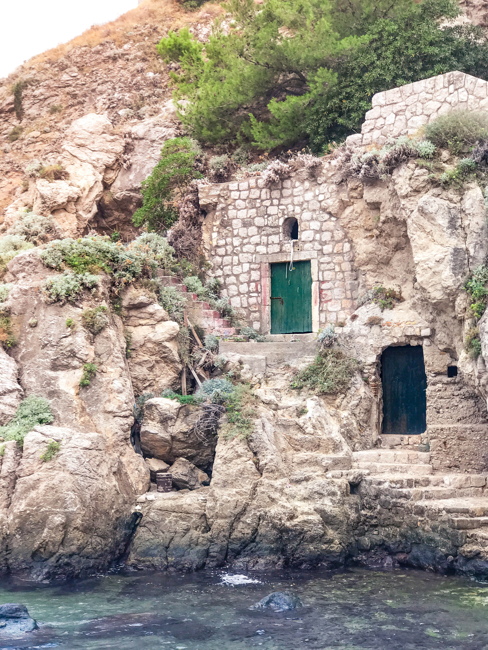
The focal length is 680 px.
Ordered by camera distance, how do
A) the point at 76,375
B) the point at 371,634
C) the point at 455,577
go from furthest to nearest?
1. the point at 76,375
2. the point at 455,577
3. the point at 371,634

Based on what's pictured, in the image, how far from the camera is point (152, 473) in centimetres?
1350

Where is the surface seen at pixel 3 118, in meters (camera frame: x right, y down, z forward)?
(-8.89, -7.64, 25.06)

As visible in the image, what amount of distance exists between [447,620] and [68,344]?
27.1 feet

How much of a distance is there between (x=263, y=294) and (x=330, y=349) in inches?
112

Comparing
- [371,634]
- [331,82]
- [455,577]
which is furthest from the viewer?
[331,82]

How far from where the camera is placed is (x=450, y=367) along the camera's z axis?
1420cm

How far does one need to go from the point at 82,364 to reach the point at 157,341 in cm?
209

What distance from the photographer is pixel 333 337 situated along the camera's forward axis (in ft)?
49.3

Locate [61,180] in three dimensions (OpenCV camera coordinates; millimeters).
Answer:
(-5326, -4219, 19766)

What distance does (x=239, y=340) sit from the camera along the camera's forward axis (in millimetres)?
16312

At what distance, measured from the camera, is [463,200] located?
533 inches

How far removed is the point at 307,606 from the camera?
31.4ft

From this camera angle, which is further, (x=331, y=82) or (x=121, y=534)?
(x=331, y=82)

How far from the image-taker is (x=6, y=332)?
13.4 meters

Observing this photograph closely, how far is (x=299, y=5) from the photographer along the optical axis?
18375 mm

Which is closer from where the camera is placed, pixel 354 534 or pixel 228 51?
pixel 354 534

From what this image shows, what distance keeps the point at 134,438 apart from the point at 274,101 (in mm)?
9828

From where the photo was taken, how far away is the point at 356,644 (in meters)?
8.24

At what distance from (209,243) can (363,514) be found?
27.6 feet

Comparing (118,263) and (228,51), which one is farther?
(228,51)

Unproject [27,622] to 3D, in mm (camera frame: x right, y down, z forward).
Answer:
(-2814, 3859, 8781)

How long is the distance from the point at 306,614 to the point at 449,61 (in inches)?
565
